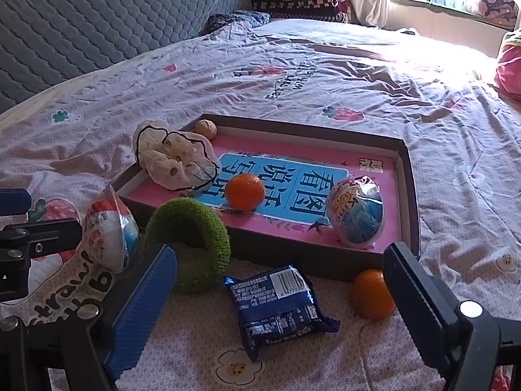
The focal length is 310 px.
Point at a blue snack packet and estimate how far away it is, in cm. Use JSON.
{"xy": [277, 305], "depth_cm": 19.3}
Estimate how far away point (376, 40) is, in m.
1.256
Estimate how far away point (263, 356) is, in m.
0.183
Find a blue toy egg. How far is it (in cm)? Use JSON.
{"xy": [355, 210], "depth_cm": 24.0}
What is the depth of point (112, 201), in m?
0.234
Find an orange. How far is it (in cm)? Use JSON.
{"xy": [369, 296], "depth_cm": 20.1}
